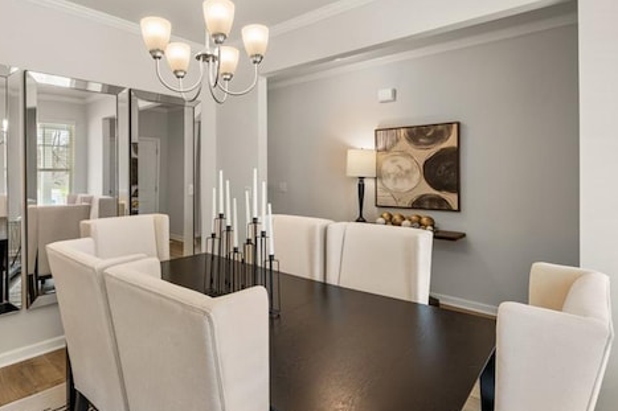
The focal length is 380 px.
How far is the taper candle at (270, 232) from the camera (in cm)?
153.1
